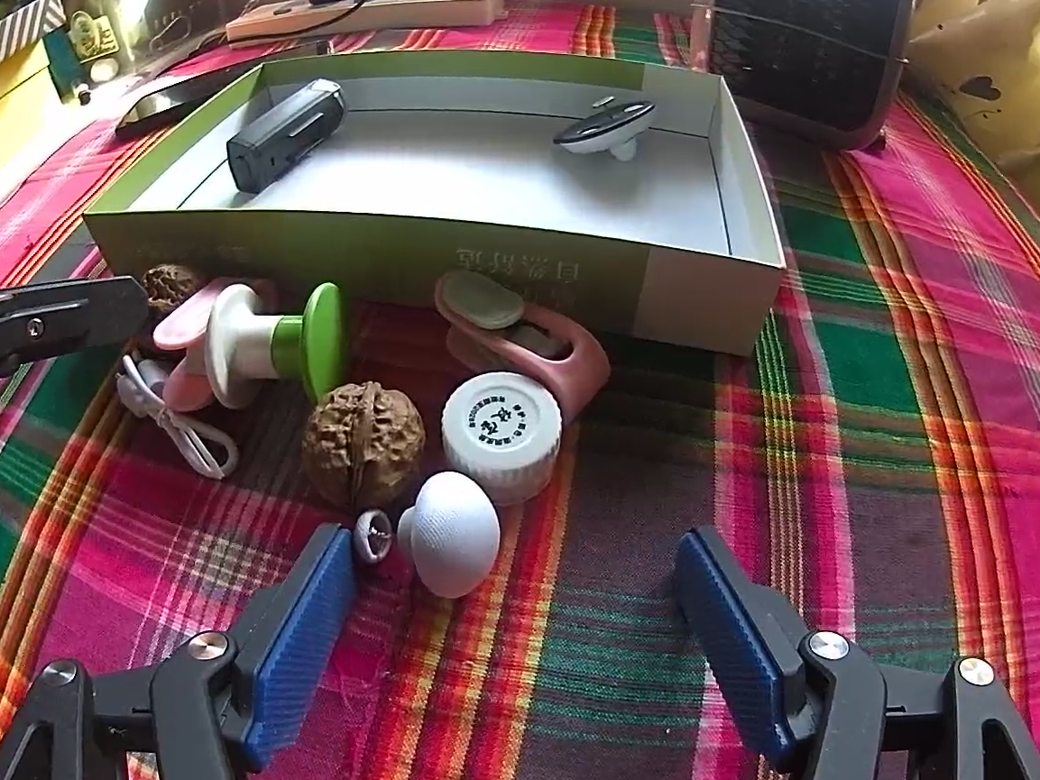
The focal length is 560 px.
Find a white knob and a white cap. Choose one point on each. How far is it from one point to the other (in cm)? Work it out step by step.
White knob: at (447, 532), depth ~ 10.2 cm
White cap: at (499, 432), depth ~ 12.0 cm
Difference in the image plane ~ 2.0 cm
Depth difference = 12.0 - 10.2 = 1.8 cm
Straight-line distance = sqrt(difference in the image plane**2 + depth difference**2) = sqrt(2.0**2 + 1.8**2) = 2.7 cm
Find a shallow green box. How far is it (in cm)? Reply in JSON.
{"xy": [373, 252], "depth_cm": 14.9}
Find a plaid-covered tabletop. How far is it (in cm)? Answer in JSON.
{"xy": [922, 418], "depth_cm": 14.2}
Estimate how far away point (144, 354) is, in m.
0.144
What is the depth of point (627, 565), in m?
0.120
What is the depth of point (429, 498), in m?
0.105
